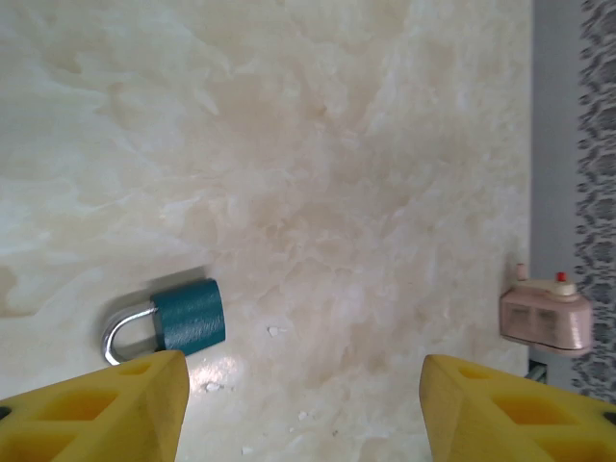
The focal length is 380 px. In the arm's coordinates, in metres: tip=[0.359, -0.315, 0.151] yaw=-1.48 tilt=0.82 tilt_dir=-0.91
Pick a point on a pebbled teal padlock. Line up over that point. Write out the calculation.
Pebbled teal padlock: at (187, 312)
Spot straight below the gripper: (130, 292)
Offset right in the picture ~ 0.023 m
Offset up in the picture ~ -0.011 m
Picture right, in the arm's axes = (cos(yaw), sin(yaw)) = (cos(-1.48), sin(-1.48)) = (0.091, -0.996)
Picture up, in the arm's axes = (-sin(yaw), cos(yaw)) = (0.996, 0.091)
Move = offset right * picture right + offset up * picture up = 0.023 * (0.091, -0.996) + (-0.011) * (0.996, 0.091) = (-0.009, -0.024) m
New position = tip + move = (0.359, -0.315) + (-0.009, -0.024) = (0.350, -0.339) m
Distance to move = sqrt((-0.009)**2 + (-0.024)**2) = 0.026 m
Lined up already (within 0.02 m)? 0.026 >= 0.02, so no
